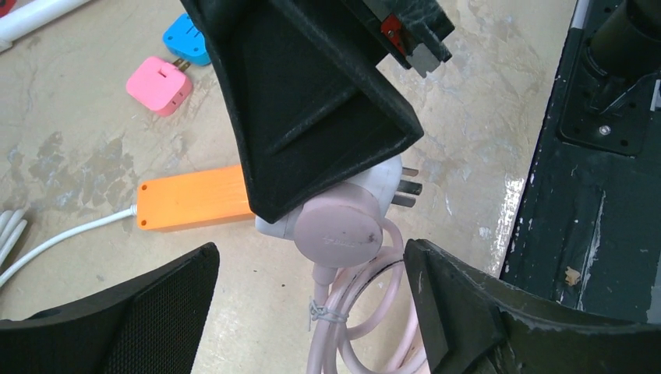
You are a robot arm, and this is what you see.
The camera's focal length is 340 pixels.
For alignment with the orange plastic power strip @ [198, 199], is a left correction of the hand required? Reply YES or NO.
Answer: YES
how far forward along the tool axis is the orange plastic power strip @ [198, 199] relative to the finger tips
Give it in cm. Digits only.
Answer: 12.8
